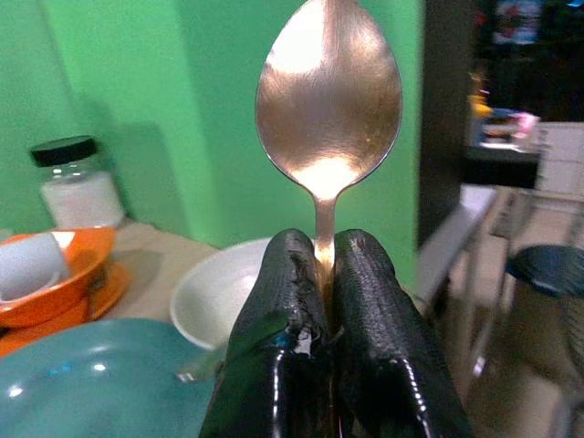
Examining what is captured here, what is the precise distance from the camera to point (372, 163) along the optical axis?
105mm

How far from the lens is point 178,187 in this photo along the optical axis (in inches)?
18.74

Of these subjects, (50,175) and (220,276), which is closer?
(220,276)

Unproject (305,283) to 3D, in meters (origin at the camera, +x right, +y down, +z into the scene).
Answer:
(0.003, 0.013, 0.070)

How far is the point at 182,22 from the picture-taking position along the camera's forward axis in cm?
36.2

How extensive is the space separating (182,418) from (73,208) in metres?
0.43

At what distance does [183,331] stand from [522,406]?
3.197 ft

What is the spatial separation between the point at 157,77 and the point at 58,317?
0.28m

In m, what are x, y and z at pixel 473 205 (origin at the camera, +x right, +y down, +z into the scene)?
(0.267, -0.012, 0.534)

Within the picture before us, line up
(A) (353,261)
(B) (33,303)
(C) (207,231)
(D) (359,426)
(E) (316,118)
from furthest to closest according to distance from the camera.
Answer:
(C) (207,231), (B) (33,303), (E) (316,118), (A) (353,261), (D) (359,426)

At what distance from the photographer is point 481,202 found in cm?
54.2

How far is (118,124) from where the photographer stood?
0.51 metres

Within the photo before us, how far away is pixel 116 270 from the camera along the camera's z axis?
0.46 meters

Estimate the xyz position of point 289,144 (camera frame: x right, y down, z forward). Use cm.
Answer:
(0.0, -2.0, 10.7)

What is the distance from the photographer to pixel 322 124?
0.11 meters

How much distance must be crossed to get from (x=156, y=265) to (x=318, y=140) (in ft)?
1.35

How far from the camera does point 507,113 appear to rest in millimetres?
863

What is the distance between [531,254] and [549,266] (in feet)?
0.19

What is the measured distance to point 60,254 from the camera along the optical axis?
392mm

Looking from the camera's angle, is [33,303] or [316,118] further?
[33,303]

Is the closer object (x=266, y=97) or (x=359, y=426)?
(x=359, y=426)

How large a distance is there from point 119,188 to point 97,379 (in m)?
0.37

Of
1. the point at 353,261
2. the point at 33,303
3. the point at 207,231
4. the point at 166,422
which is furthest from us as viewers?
the point at 207,231
